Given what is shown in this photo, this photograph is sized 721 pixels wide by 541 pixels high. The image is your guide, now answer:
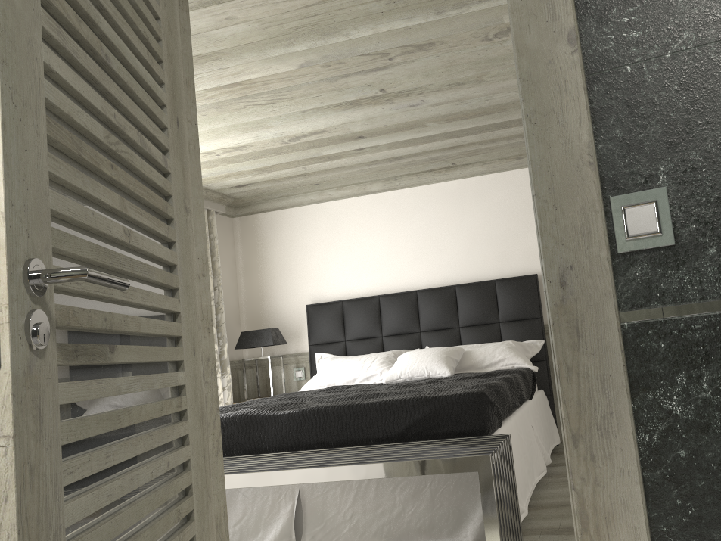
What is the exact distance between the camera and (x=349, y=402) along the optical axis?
3.86 meters

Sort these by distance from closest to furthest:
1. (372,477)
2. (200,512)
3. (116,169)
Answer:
(116,169), (200,512), (372,477)

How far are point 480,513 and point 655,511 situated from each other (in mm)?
2158

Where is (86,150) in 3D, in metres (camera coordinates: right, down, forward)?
(-0.53, -0.23, 1.38)

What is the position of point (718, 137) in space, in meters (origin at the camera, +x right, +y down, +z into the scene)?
(0.76, -0.28, 1.32)

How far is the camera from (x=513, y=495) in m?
3.23

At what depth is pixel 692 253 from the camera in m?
1.33

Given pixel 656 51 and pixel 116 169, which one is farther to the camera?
pixel 116 169

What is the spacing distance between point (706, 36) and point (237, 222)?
6.48 meters

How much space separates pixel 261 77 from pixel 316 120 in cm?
85

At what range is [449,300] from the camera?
21.0 ft

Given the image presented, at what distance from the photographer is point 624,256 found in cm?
141

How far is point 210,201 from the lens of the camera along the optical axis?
267 inches

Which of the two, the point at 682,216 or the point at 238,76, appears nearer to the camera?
the point at 682,216

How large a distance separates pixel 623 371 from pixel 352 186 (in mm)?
5676

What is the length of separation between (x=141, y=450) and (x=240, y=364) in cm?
583

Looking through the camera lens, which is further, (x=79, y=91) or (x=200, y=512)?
(x=200, y=512)

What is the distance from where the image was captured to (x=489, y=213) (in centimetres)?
647

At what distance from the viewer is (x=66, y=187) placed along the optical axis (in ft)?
4.31

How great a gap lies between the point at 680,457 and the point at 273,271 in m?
6.17

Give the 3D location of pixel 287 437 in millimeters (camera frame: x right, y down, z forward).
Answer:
(-411, 953, 3861)

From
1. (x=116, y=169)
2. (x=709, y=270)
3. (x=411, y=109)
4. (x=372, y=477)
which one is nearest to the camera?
(x=709, y=270)

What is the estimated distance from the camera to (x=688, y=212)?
1.34 m
